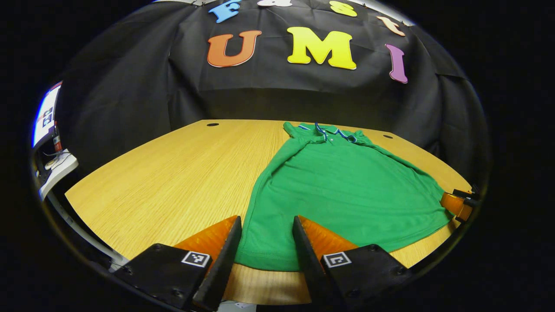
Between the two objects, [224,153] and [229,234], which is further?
[224,153]

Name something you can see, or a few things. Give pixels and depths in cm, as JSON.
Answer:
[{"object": "desk", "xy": [182, 173], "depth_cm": 20.5}, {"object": "shirt", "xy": [342, 190], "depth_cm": 18.9}]

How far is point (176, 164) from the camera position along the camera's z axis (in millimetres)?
231

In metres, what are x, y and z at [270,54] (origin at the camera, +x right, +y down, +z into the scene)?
(-0.023, -0.517, 0.450)

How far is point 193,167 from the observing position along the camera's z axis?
0.228 meters

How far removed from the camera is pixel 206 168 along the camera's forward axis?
0.230 metres

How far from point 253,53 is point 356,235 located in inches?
29.07

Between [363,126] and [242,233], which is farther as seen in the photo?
[363,126]

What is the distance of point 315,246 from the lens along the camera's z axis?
80 mm

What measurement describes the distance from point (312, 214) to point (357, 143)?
1.062ft

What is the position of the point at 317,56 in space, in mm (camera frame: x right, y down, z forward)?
(182, -507, 433)

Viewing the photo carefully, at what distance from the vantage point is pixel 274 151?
30.3 cm

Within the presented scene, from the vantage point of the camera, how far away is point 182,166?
8.90 inches

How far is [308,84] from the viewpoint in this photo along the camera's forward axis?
500mm

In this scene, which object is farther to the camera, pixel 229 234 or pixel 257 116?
pixel 257 116

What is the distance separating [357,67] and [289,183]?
0.671 m

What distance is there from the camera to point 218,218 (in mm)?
136

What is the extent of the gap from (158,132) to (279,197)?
0.756 meters
